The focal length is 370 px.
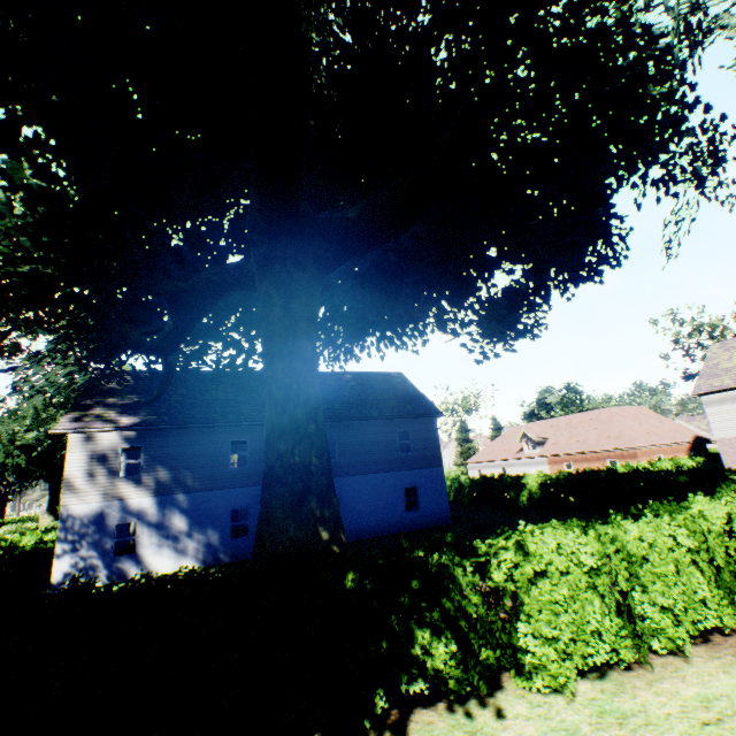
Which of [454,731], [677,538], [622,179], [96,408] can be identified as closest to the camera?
[454,731]

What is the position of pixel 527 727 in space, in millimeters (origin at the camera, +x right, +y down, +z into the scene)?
(2266, 5112, 5234)

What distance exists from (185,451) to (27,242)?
39.7 feet

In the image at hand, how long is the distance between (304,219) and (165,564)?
1716 centimetres

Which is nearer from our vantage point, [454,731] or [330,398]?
[454,731]

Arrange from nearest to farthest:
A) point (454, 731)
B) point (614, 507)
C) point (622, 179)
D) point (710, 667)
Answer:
point (454, 731) → point (710, 667) → point (622, 179) → point (614, 507)

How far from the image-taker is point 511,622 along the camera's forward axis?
21.2ft

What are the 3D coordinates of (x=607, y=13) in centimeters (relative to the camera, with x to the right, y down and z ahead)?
(581, -860, 892)

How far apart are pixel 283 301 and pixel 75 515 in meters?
15.4

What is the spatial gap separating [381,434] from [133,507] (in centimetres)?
1347

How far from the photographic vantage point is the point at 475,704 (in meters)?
5.84

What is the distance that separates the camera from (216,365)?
606 inches

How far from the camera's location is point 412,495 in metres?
25.2

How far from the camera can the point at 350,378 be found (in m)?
27.9

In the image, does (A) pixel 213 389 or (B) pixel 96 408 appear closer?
(B) pixel 96 408

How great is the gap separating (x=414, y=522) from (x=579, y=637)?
16772 mm

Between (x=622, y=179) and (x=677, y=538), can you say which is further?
(x=622, y=179)

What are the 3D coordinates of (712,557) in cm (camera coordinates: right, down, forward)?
(721, 396, 771)

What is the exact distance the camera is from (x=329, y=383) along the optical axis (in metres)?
26.6

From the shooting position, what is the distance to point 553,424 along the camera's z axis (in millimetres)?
45625

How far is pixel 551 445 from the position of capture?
4225cm

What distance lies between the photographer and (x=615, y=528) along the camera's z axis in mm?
6969

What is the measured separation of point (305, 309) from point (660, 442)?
38.4 meters
